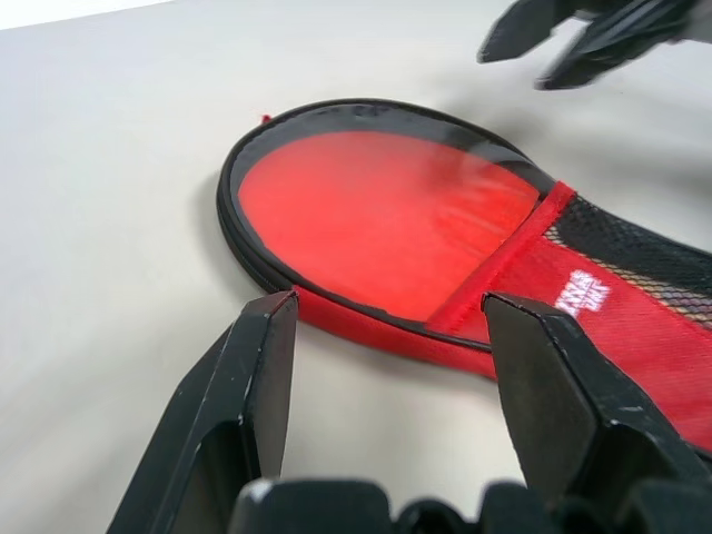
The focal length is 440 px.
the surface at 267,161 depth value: 239 mm
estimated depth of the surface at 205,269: 194 mm
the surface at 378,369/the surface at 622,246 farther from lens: The surface at 622,246
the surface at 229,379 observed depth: 66 mm
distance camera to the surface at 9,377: 153 mm
